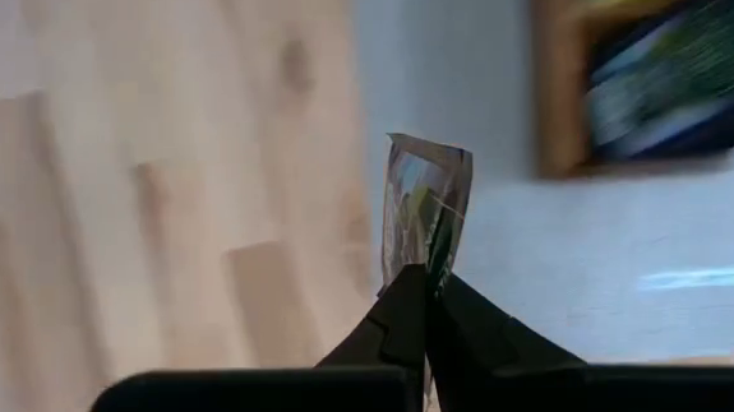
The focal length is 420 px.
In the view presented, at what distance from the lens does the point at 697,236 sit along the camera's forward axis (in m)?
0.227

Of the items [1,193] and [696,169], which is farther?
[1,193]

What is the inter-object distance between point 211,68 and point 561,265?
0.235 meters

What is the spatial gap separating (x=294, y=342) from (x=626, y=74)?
229 mm

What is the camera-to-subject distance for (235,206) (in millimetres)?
248

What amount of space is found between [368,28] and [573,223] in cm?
16.4

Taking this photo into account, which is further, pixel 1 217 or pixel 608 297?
pixel 1 217

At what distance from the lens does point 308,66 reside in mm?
241

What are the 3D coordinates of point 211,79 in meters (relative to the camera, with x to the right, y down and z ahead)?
(-0.091, -0.074, 0.246)

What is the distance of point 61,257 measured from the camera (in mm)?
258

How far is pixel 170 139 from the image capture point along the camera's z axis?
0.249m

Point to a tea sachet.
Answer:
(424,209)

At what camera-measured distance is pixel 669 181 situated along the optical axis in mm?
227

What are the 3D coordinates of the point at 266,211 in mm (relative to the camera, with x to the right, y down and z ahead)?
(-59, 3, 247)

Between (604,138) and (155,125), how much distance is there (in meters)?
0.248

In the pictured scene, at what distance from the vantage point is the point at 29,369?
0.862 ft

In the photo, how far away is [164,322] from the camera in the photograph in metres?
0.255
